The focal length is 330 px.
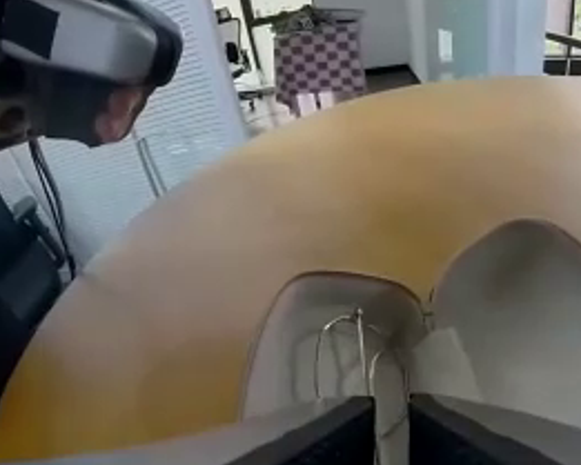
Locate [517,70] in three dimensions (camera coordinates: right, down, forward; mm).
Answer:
(696, -541, 847)

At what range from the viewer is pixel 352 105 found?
1.687 feet

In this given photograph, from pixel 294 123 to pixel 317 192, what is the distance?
0.239 m

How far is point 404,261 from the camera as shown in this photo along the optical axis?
0.204m

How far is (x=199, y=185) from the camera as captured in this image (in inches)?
16.26

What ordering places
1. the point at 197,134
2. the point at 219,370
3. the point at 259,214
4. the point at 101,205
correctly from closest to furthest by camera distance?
the point at 219,370, the point at 259,214, the point at 197,134, the point at 101,205

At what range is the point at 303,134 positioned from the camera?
0.456 m

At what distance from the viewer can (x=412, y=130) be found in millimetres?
372

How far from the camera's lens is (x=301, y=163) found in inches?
14.86

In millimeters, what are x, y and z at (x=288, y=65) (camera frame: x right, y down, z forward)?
(-64, -1242, 2427)

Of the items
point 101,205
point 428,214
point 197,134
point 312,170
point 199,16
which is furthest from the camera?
point 101,205

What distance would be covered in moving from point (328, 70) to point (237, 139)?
5.078 ft

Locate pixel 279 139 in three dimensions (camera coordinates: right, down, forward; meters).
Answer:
(-0.018, -0.129, 0.470)

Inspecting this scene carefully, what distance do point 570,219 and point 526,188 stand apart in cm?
5.1

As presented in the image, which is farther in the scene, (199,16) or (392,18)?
(392,18)

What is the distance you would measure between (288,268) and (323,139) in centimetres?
24.1

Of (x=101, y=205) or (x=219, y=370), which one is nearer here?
(x=219, y=370)

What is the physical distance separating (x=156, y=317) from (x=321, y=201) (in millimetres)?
159

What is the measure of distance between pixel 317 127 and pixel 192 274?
289 mm

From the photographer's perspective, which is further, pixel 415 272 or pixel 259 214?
pixel 259 214

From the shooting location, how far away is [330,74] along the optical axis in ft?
7.912

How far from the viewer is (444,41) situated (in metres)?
1.320

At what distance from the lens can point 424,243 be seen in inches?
8.28
